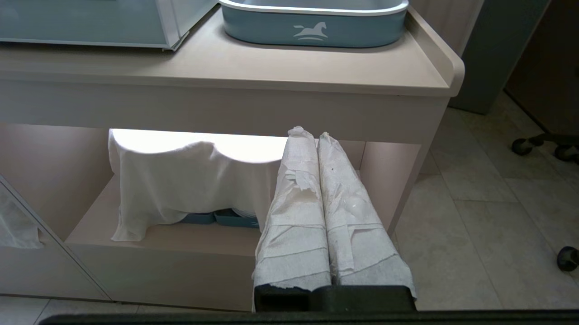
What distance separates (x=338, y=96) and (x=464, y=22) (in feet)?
2.73

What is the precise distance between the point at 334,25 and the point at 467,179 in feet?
4.46

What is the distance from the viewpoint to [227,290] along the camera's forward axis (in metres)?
0.90

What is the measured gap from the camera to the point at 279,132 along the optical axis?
18.96 inches

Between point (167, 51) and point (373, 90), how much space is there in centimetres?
33.7

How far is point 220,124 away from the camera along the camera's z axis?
0.48 m

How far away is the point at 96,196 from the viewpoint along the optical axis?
88.2 centimetres

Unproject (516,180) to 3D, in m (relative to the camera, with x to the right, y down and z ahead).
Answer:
(1.166, 0.095, 1.508)

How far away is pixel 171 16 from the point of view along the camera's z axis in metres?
0.45

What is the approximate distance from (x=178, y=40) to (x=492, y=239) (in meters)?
1.43

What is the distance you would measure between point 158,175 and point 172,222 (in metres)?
0.17

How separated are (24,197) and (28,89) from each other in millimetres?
347

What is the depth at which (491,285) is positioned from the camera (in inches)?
44.44

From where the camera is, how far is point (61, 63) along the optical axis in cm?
44.4

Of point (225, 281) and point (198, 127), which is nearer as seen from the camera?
point (198, 127)

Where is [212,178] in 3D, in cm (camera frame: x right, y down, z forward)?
(-18.9, 3.9, 70.4)

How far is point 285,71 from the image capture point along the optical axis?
1.415 ft

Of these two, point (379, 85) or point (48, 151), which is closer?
point (379, 85)

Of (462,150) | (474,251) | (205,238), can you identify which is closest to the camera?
(205,238)

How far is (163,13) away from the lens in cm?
42.9

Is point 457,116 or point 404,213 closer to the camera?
point 404,213

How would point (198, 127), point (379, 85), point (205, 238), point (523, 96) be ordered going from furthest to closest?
point (523, 96) > point (205, 238) > point (198, 127) > point (379, 85)

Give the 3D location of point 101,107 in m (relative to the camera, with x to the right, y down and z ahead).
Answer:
(-0.307, -0.090, 0.471)
